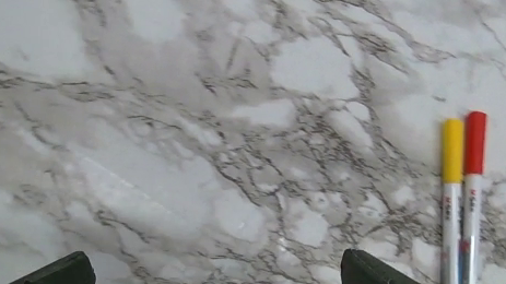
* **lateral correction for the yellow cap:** right
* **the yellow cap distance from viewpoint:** 27.9 centimetres
